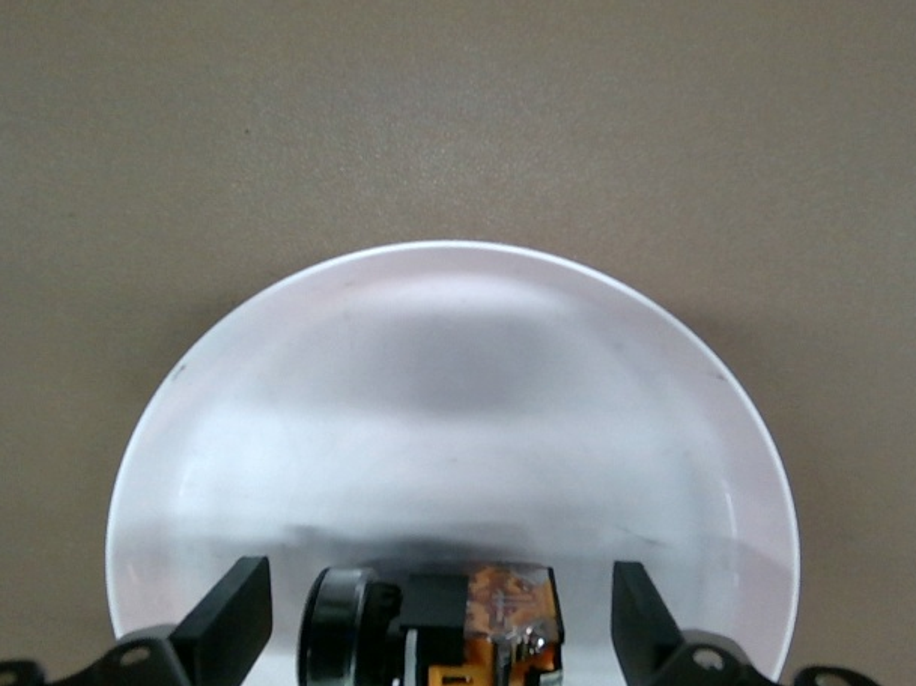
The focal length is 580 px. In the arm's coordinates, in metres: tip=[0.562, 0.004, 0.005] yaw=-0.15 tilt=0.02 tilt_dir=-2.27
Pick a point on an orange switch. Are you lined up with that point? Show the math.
Orange switch: at (477, 682)
Going straight down, the gripper lands at: (446, 575)
Error right in the picture ≈ 0.009 m
Error up in the picture ≈ -0.009 m
Picture right, in the arm's axes = (cos(yaw), sin(yaw)) = (cos(-0.15), sin(-0.15)) = (0.989, -0.149)
Picture up, in the arm's axes = (-sin(yaw), cos(yaw)) = (0.149, 0.989)
Move = error right * picture right + error up * picture up = 0.009 * (0.989, -0.149) + (-0.009) * (0.149, 0.989) = (0.008, -0.010) m
Target = tip + move = (0.562, 0.004) + (0.008, -0.010) = (0.570, -0.006) m
Length of the move = sqrt(0.008^2 + (-0.010)^2) = 0.013 m
Lined up (within 0.02 m)? 0.013 < 0.02, so yes
